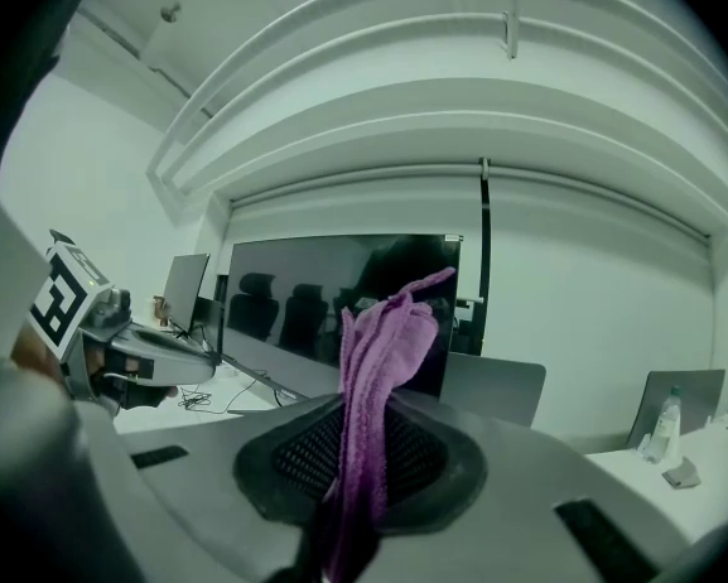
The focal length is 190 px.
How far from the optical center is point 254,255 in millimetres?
469

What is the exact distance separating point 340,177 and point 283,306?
802 mm

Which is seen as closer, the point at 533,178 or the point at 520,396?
the point at 520,396

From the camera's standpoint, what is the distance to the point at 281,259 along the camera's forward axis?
423mm

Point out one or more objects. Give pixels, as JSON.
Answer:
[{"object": "cloth", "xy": [381, 384]}]

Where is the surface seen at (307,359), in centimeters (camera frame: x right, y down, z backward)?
(-11.7, 13.8, -37.2)

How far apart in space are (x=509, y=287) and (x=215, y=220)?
1869mm

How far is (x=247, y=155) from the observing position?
1017 mm

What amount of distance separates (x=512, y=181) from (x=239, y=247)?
107.2cm

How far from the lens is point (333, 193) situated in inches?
37.31

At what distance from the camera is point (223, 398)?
0.445 metres

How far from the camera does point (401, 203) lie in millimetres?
801

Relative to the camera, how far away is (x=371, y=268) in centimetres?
33.3

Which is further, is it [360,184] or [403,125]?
[360,184]

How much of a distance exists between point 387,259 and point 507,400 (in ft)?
1.328

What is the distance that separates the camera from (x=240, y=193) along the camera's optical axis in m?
1.190

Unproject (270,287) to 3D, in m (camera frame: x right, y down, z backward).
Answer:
(-0.222, -0.011, -0.430)

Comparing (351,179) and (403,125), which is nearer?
(403,125)
